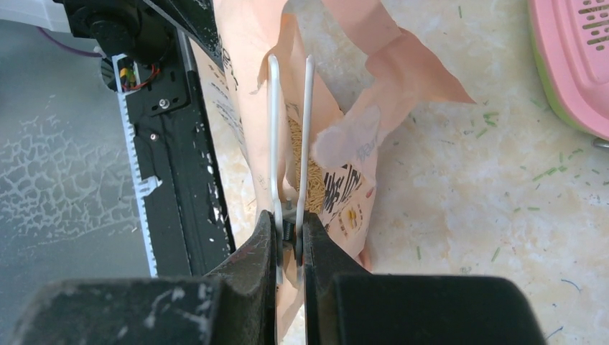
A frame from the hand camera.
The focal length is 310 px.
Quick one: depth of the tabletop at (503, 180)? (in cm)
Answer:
33.9cm
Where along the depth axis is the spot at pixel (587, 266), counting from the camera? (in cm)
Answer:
31.5cm
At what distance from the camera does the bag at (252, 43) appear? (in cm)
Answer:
15.0cm
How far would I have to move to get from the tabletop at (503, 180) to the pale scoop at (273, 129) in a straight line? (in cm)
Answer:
30.9cm
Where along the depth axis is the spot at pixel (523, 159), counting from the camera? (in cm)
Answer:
33.4cm
